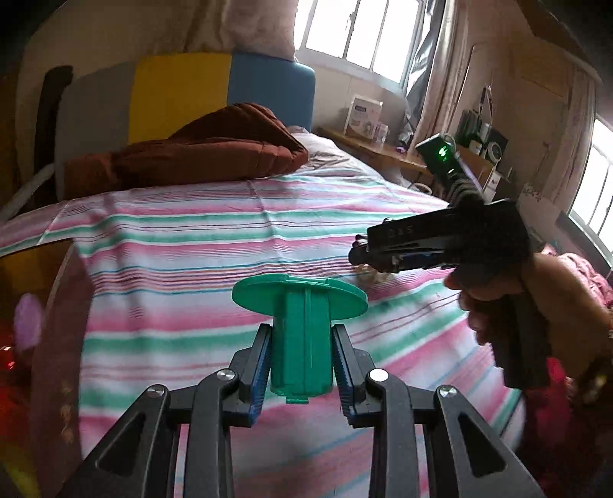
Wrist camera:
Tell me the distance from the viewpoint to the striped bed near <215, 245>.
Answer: 0.245 m.
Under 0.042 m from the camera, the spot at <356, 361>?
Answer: No.
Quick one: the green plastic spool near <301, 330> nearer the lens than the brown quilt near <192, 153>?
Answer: Yes.
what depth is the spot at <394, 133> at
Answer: 1.364 m.
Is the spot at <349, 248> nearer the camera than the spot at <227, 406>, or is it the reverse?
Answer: The spot at <227, 406>.
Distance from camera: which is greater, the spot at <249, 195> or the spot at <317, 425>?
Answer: The spot at <249, 195>.
